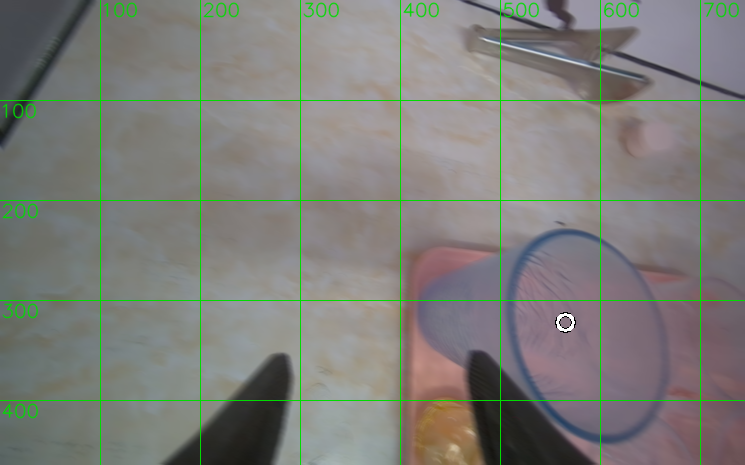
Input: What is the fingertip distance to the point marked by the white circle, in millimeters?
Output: approximately 141 mm
